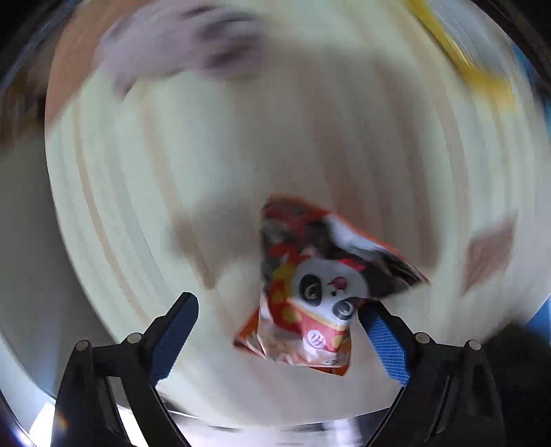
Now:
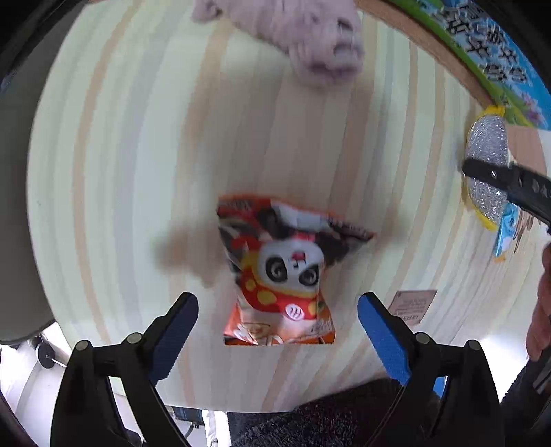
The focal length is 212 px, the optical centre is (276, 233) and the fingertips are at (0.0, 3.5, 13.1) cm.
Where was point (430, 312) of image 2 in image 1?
[519, 249]
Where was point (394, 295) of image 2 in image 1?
[468, 248]
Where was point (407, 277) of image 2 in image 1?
[473, 213]
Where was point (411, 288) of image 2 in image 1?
[484, 224]
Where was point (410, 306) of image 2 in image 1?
[490, 255]
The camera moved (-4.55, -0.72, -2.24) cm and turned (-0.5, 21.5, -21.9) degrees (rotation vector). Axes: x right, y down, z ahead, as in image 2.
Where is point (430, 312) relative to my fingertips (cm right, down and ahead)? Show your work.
Match in image 1: (519, 249)
Lens distortion: too large to triangulate
Depth by eye ≈ 17.5 cm
Right of the camera ≈ 17.0 cm
Down from the camera ≈ 8.7 cm
Offset = (right, down, depth) - fingertips = (17.0, 8.7, 17.5) - (0.0, 3.5, 13.1) = (17.0, 5.2, 4.4) cm
Would closing now pinch that exact spot? no
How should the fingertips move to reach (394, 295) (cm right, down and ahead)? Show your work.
Match in image 1: (468, 248)
Lens distortion: too large to triangulate
Depth by eye ≈ 14.8 cm
Right of the camera ≈ 9.6 cm
Down from the camera ≈ 5.1 cm
Offset = (right, down, depth) - fingertips = (9.6, 5.1, 14.8) - (0.0, 3.5, 13.1) = (9.6, 1.6, 1.7) cm
Would closing now pinch that exact spot? no
